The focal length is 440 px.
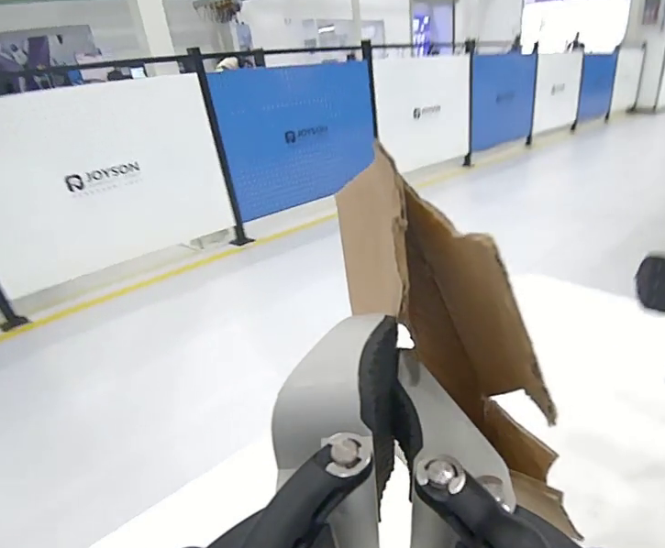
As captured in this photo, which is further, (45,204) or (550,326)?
(45,204)

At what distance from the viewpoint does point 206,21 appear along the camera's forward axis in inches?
217.27

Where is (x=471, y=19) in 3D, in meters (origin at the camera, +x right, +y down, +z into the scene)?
(1.856, -3.369, 6.199)

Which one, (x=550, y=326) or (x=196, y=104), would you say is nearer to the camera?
(x=550, y=326)

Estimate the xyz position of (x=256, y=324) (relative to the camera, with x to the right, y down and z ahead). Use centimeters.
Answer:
(-33.9, 23.0, 201.8)

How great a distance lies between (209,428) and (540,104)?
4.946 meters

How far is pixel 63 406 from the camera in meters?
1.622

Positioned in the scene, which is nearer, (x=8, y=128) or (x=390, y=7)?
(x=8, y=128)

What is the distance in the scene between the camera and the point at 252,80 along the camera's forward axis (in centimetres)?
294.5

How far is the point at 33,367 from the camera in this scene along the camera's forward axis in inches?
74.92

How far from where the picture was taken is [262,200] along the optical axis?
10.270 feet

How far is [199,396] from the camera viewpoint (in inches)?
62.56

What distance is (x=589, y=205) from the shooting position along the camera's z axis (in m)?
3.109

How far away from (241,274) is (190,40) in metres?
3.977

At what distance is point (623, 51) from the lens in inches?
205.79

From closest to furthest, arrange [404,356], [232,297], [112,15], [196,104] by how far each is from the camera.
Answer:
[404,356] < [232,297] < [196,104] < [112,15]

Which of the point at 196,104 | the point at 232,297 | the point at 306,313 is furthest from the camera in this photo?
the point at 196,104

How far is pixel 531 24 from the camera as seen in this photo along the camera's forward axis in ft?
19.971

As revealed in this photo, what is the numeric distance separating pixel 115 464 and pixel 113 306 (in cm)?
119.0

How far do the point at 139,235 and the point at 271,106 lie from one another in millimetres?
1163

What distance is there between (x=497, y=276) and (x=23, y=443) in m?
1.800

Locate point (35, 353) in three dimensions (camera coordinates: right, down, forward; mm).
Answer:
(-1285, 343, 2001)

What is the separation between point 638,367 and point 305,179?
9.822ft
